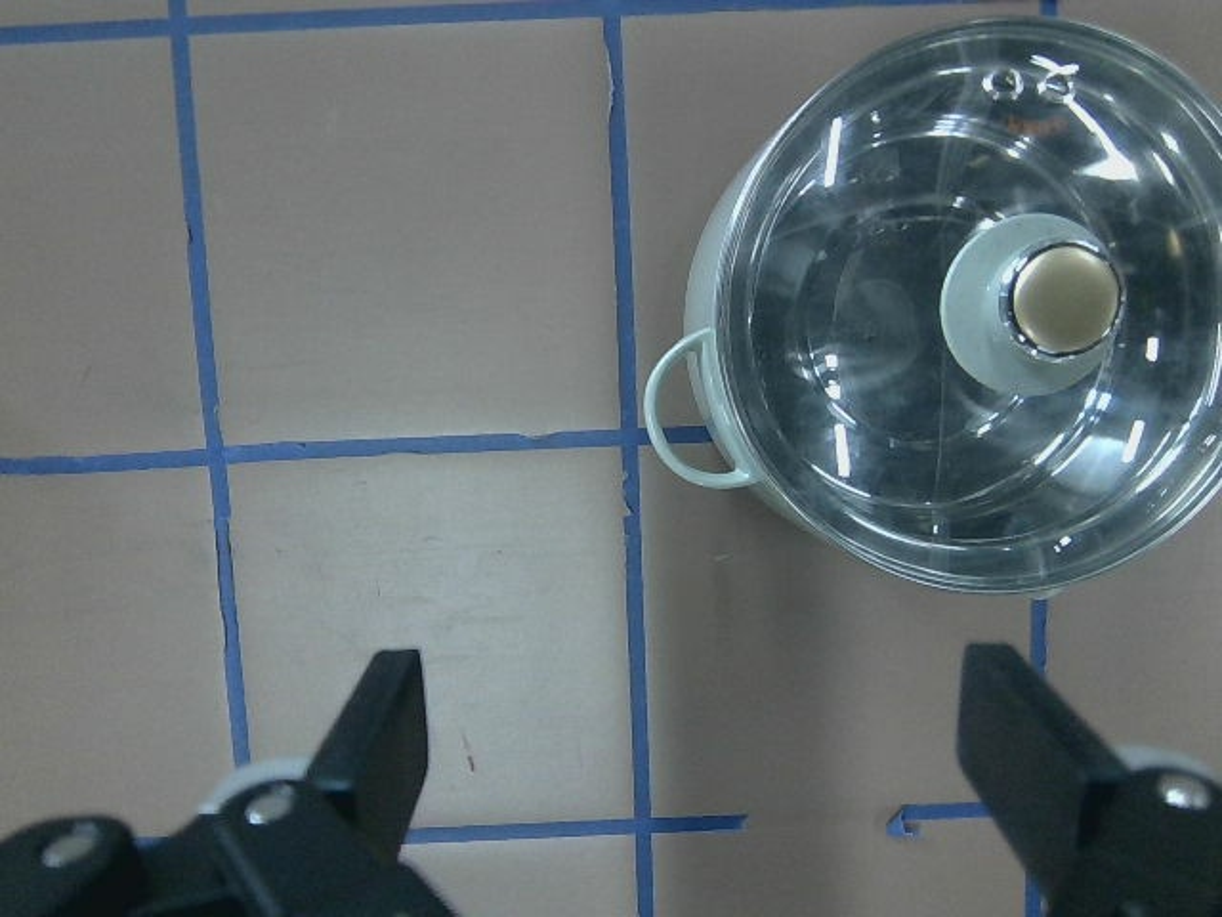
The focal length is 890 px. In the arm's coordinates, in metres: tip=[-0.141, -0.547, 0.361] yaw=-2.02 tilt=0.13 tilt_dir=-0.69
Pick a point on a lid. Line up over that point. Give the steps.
Lid: at (969, 333)
Going straight down, the gripper lands at: (642, 473)
Gap right in the picture ≈ 0.120 m
Gap up in the picture ≈ 0.068 m
Picture right, in the arm's axes = (cos(yaw), sin(yaw)) = (cos(-2.02), sin(-2.02)) = (-0.434, -0.901)
Picture up, in the arm's axes = (-sin(yaw), cos(yaw)) = (0.901, -0.434)
Move = gap right × picture right + gap up × picture up = 0.120 × (-0.434, -0.901) + 0.068 × (0.901, -0.434) = (0.009, -0.138) m
Goal = tip + move = (-0.141, -0.547) + (0.009, -0.138) = (-0.132, -0.685) m
Length of the move = √(0.009² + (-0.138)²) = 0.138 m
Lined up to begin with (within 0.02 m)? 0.138 ≥ 0.02, so no
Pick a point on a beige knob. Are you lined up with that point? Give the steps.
Beige knob: at (1066, 291)
Going straight down, the gripper lands at: (642, 473)
Gap right in the picture ≈ 0.147 m
Gap up in the picture ≈ 0.082 m
Picture right, in the arm's axes = (cos(yaw), sin(yaw)) = (cos(-2.02), sin(-2.02)) = (-0.434, -0.901)
Picture up, in the arm's axes = (-sin(yaw), cos(yaw)) = (0.901, -0.434)
Move = gap right × picture right + gap up × picture up = 0.147 × (-0.434, -0.901) + 0.082 × (0.901, -0.434) = (0.010, -0.168) m
Goal = tip + move = (-0.141, -0.547) + (0.010, -0.168) = (-0.131, -0.715) m
Length of the move = √(0.010² + (-0.168)²) = 0.168 m
Lined up (within 0.02 m)? 0.168 ≥ 0.02, so no
